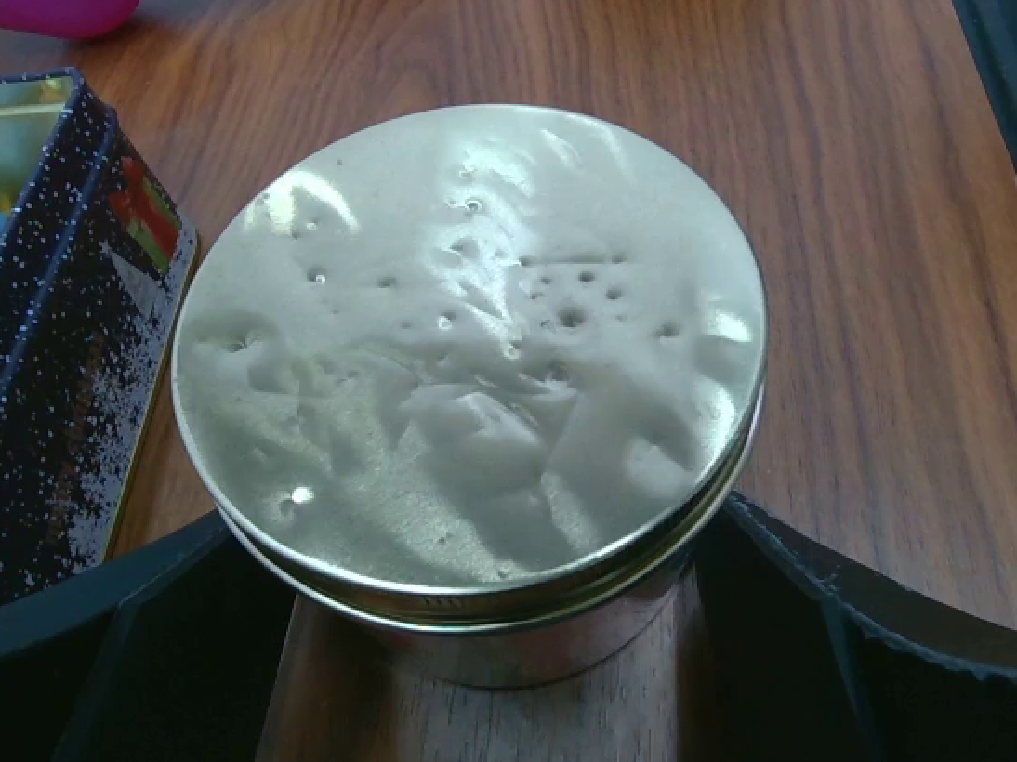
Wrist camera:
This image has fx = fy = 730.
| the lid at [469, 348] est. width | 7.9 cm |
